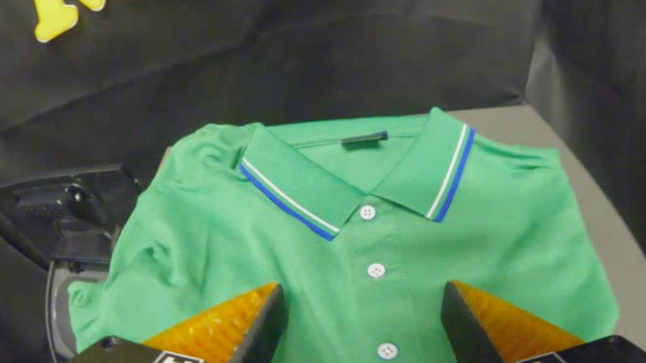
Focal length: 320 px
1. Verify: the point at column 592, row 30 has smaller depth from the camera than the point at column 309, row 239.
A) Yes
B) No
B)
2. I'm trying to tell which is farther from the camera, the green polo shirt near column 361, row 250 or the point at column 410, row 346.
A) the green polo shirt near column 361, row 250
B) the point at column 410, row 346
A)
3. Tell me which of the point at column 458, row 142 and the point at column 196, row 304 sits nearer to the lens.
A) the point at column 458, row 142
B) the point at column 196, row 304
B)
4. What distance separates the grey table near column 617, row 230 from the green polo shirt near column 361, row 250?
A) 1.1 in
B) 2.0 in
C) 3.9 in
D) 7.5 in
D)
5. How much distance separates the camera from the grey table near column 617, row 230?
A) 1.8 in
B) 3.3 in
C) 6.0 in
C)
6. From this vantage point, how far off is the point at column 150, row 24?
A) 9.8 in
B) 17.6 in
B)
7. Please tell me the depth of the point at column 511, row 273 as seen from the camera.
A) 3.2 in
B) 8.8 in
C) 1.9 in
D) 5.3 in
D)
